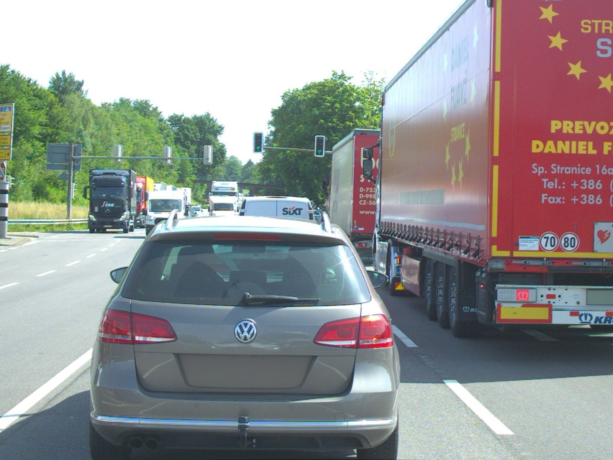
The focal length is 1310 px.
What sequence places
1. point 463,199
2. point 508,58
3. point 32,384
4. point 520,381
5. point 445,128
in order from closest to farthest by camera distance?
point 32,384 → point 520,381 → point 508,58 → point 463,199 → point 445,128

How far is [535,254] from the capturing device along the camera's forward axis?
13012 mm

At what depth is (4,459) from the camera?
7862 mm

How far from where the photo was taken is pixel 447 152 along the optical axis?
17.2 metres

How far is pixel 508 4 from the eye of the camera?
41.0ft

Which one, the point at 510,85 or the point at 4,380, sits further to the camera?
the point at 510,85

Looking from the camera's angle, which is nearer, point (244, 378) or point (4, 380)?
point (244, 378)

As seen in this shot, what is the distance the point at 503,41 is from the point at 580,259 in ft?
10.7

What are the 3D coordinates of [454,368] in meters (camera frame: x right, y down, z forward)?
(1.46, 1.35, 12.95)

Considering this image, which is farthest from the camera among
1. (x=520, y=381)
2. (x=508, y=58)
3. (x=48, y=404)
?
(x=508, y=58)

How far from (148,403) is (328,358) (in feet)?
3.05

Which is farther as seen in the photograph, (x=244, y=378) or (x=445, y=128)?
(x=445, y=128)

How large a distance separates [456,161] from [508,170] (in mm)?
3819

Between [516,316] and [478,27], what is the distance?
11.8ft

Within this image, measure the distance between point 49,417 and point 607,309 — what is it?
6.22m

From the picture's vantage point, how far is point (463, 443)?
8.73 m

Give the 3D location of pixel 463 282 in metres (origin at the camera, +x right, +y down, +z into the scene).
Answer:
(1.94, 0.65, 16.24)

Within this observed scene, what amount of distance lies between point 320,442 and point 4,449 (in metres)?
2.56

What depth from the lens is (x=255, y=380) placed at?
262 inches

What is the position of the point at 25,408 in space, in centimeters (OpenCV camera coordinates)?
(-211, 133, 984)

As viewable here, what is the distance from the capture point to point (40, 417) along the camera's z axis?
9427 millimetres

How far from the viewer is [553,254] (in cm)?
1305

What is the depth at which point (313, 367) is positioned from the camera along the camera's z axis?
664 centimetres
